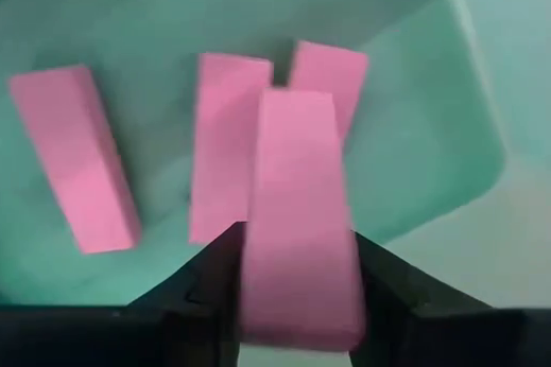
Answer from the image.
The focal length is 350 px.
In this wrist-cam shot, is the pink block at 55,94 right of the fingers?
No
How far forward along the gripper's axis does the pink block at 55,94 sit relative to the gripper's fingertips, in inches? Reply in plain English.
In the pointing direction, the distance still to close between the jaws and the pink block at 55,94 is 0.8 in.
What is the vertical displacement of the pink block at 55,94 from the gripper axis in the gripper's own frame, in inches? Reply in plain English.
Viewed through the wrist-mounted camera, the pink block at 55,94 is displaced vertically from the gripper's boresight by 1.7 in up.
